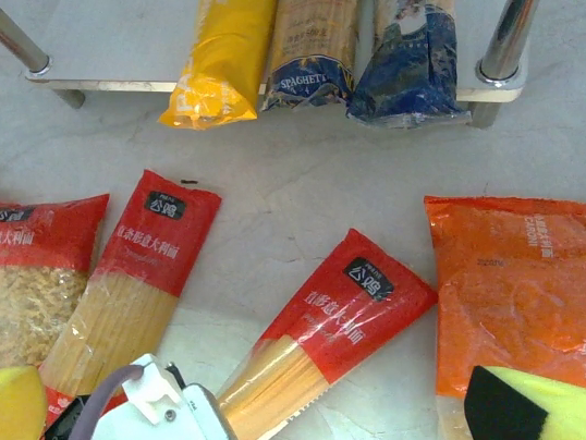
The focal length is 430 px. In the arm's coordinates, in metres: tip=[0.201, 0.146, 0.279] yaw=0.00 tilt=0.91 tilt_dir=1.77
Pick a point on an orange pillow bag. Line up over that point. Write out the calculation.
Orange pillow bag: at (520, 261)
Where the gripper would land: (343, 412)
Gap right in the picture ≈ 0.131 m
Gap up in the picture ≈ 0.090 m
Picture right, in the arm's axes = (cos(yaw), sin(yaw)) = (cos(0.00), sin(0.00)) = (1.000, 0.000)
Picture up, in the arm's axes = (-sin(yaw), cos(yaw)) = (0.000, 1.000)
Move = gap right · picture right + gap up · picture up = 0.131 · (1.000, 0.000) + 0.090 · (0.000, 1.000) = (0.131, 0.090) m
New position = tip + move = (0.201, 0.146) + (0.131, 0.090) = (0.332, 0.236) m
Length of the move = √(0.131² + 0.090²) = 0.159 m
Lined up already (within 0.02 m)? 0.159 ≥ 0.02, so no
